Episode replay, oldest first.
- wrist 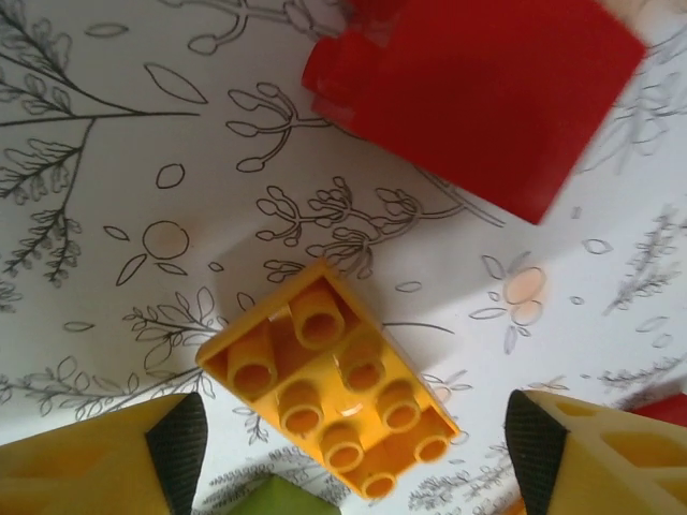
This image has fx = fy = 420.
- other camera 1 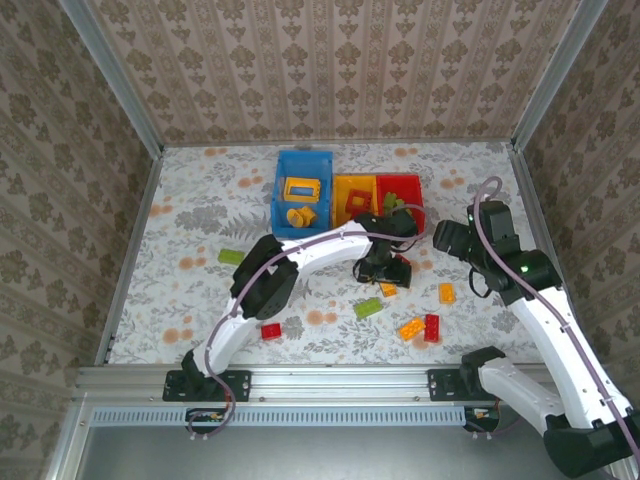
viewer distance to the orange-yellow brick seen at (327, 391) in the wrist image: 0.090 m
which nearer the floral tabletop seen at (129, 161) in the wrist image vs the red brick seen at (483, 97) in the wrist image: the red brick
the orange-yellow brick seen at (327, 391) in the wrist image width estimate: 0.029 m
